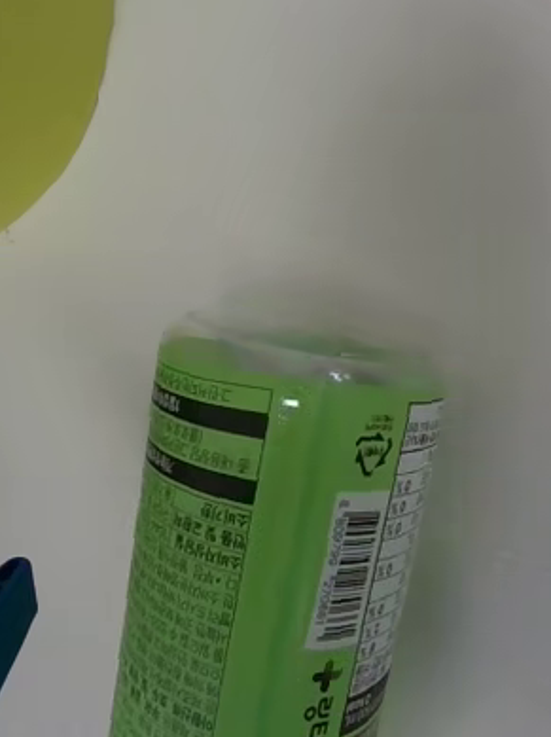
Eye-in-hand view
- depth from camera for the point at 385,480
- 0.14 meters
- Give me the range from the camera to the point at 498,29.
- 0.17 meters
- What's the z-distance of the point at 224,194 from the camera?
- 0.21 meters
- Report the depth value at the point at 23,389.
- 0.26 meters
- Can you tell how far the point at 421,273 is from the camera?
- 0.18 meters
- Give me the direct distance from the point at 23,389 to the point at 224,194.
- 0.10 meters
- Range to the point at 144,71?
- 0.22 meters
